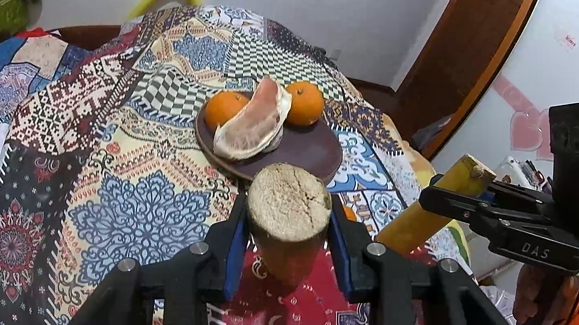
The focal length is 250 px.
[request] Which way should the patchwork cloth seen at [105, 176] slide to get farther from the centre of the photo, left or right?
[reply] left
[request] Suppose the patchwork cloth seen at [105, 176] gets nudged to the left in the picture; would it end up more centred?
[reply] no
